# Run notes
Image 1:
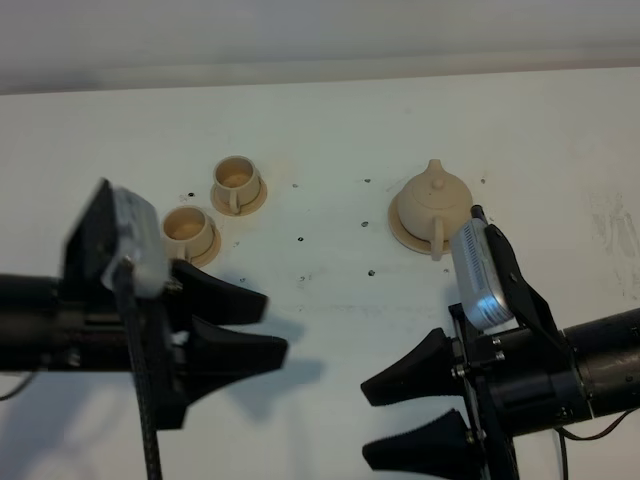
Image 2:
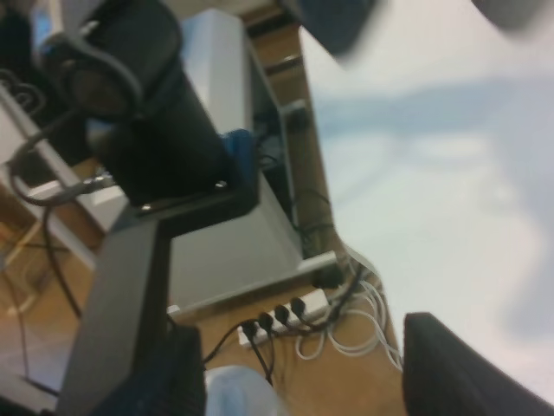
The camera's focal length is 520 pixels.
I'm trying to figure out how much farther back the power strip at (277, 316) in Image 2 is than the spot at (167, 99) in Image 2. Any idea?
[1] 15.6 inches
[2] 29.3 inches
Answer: 2
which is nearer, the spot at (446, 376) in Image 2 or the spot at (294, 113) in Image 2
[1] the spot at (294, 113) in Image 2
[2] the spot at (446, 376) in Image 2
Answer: 2
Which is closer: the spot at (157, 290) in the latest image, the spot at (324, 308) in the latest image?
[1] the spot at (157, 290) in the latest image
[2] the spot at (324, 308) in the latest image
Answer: 1
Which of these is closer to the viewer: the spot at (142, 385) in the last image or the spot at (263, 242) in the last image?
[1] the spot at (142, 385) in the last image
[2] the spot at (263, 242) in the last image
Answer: 1
